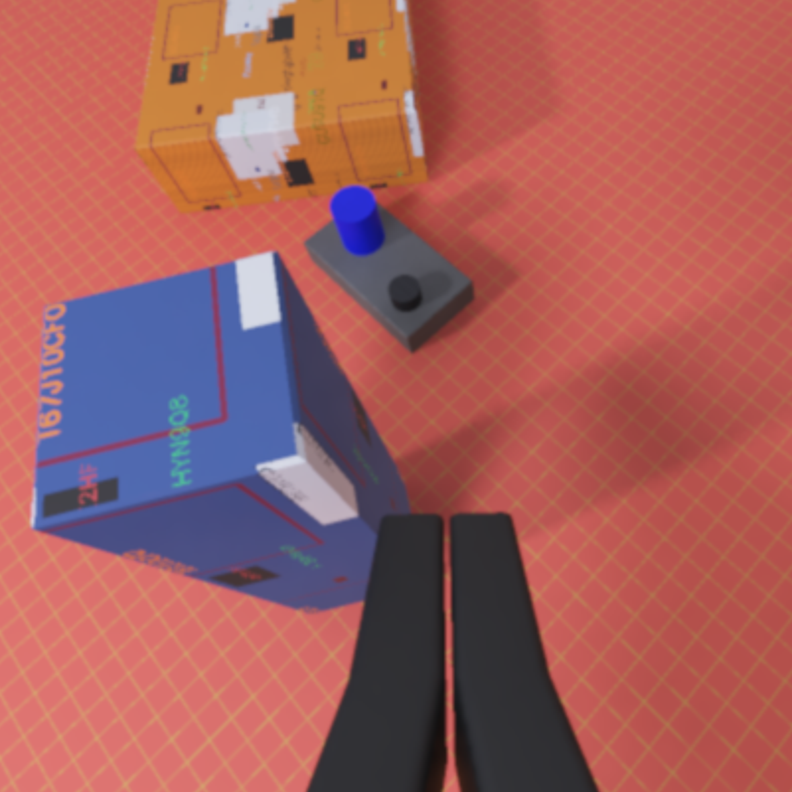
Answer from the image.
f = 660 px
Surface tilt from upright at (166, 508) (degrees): 0
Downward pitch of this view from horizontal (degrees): 66
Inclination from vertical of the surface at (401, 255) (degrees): 90
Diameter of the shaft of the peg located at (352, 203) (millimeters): 16
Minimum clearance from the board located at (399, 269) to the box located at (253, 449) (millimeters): 47
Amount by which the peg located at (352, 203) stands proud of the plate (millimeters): 20
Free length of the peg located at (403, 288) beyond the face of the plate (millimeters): 7
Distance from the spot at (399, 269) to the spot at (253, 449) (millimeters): 163
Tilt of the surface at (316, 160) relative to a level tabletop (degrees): 90
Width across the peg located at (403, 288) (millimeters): 11
